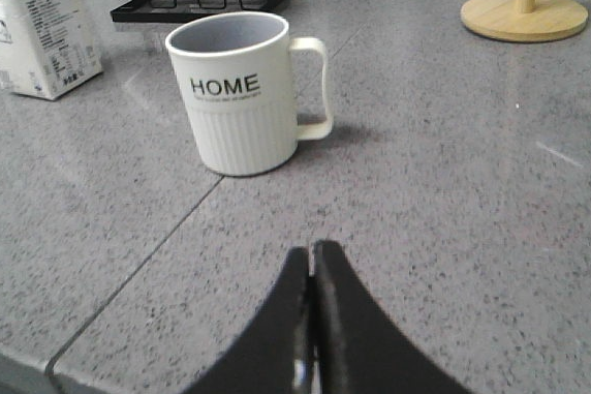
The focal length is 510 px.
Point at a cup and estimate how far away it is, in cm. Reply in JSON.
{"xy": [229, 57], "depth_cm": 31.1}
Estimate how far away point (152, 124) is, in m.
0.445
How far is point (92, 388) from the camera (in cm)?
23.9
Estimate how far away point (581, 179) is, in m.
0.328
